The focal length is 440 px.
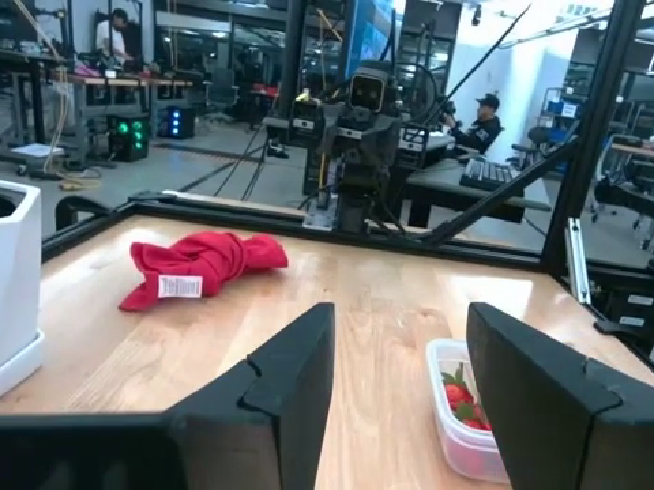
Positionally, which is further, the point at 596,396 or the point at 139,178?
the point at 139,178

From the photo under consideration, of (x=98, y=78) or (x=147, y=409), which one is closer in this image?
(x=147, y=409)

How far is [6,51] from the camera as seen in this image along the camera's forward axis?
3908 mm

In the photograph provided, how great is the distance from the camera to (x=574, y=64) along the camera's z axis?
3643mm

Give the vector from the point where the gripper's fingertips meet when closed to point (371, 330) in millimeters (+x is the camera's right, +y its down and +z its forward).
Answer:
(32, 77, 393)

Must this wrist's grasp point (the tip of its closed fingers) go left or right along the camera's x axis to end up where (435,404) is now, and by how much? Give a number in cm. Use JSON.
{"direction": "right", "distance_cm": 5.8}

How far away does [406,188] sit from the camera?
115.9 centimetres

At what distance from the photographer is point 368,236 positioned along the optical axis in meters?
0.795

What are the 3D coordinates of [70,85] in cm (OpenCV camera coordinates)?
(-224.0, -140.4, 405.5)

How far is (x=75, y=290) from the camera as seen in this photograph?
1.633 ft

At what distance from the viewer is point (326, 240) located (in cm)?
78.8

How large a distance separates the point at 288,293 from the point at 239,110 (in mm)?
4857

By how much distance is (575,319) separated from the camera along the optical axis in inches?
23.95

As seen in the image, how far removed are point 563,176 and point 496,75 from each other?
368.3 centimetres

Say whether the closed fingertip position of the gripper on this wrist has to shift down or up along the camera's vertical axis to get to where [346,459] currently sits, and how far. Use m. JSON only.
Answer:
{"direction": "down", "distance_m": 0.131}

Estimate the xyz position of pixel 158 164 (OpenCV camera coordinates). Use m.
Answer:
(-1.699, -0.824, 4.645)

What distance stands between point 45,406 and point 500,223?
1045 millimetres

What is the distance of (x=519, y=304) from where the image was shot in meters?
0.637

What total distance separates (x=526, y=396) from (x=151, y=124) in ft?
17.365

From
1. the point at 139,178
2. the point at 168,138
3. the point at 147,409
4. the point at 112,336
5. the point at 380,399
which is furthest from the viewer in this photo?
the point at 168,138

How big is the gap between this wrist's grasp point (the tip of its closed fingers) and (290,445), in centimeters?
4.9

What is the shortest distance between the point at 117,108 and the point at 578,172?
4.684 m

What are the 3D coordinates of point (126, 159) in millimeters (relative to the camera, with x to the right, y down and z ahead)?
(-2029, -865, 4662)

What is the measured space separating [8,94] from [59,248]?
14.647 ft

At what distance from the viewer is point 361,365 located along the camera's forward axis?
0.426 meters

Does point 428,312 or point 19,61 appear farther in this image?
point 19,61

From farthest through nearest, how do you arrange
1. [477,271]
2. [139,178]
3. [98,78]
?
[98,78], [139,178], [477,271]
